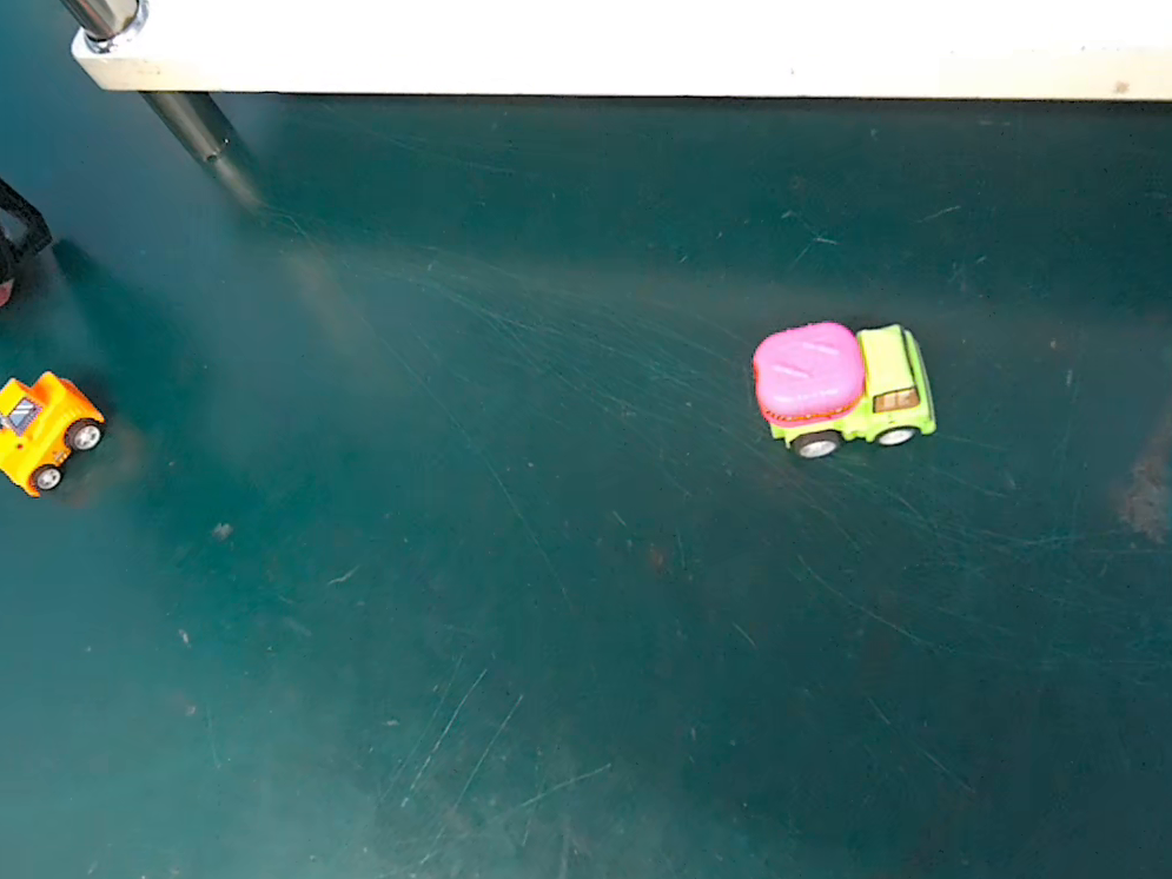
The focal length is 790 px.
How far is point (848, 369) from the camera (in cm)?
22.9
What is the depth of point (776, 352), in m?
0.234
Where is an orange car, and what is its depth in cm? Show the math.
Location: (50, 422)
Edge pixels: (1, 468), (76, 388)
Size in the image = sqrt((76 - 1)**2 + (468 - 388)**2) = 110 px
Physical size ~ 4.3 cm
Depth = focal length * physical size / size in the image = 790 * 4.3 / 110 = 30.9 cm
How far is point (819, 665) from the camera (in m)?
0.233
